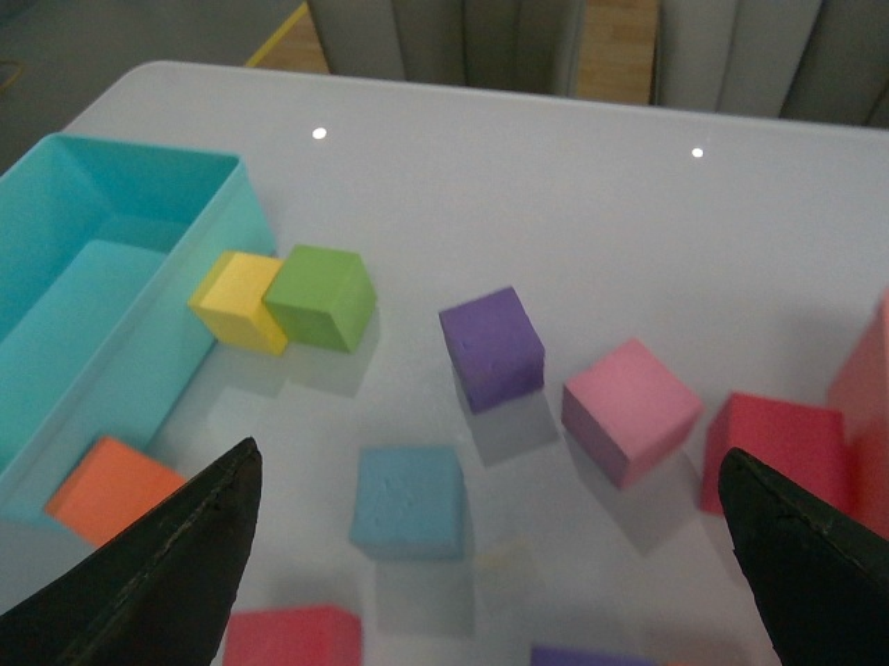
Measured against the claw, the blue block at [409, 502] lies left.
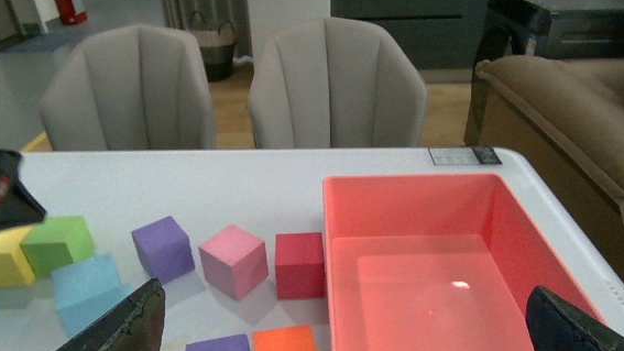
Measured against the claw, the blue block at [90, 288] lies left.
